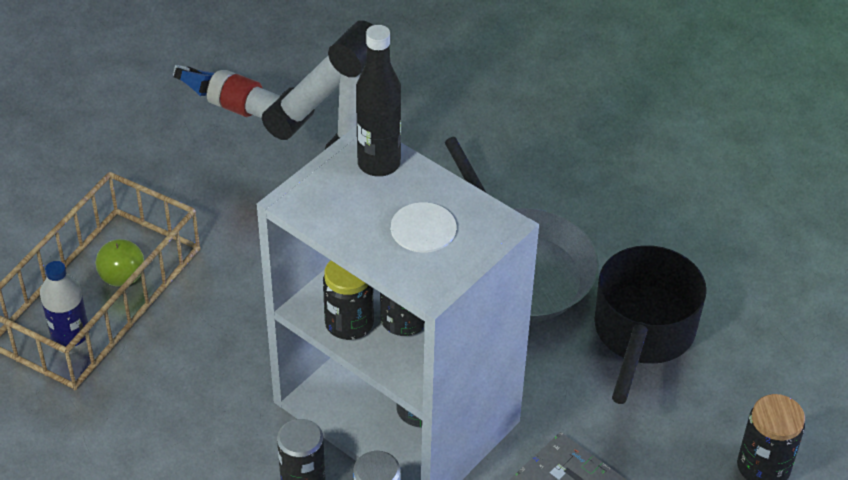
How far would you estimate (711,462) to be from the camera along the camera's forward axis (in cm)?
246.0

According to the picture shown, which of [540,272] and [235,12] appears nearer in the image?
[540,272]

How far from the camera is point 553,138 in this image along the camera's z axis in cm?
293.2

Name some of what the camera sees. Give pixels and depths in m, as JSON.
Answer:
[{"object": "bottle", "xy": [63, 306], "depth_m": 2.500}]

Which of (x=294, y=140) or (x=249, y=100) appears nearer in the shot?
(x=249, y=100)

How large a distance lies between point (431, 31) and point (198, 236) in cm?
69.2

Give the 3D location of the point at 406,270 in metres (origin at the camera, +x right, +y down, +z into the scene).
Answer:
(-0.023, 0.040, 2.121)

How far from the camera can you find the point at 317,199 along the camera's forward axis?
2205mm

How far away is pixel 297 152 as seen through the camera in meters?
2.898

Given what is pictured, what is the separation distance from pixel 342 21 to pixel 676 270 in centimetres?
89.0

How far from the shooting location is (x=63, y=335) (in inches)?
100.36

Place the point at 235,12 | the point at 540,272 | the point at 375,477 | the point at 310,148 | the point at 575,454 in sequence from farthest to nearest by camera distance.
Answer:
the point at 235,12 > the point at 310,148 > the point at 540,272 > the point at 575,454 > the point at 375,477

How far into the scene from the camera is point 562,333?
2626mm

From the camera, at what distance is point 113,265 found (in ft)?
8.620

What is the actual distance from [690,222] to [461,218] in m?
0.734

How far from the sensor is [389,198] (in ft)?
7.246

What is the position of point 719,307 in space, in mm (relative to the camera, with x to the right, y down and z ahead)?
(483, 110, 2668)

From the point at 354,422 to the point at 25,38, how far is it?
1112mm
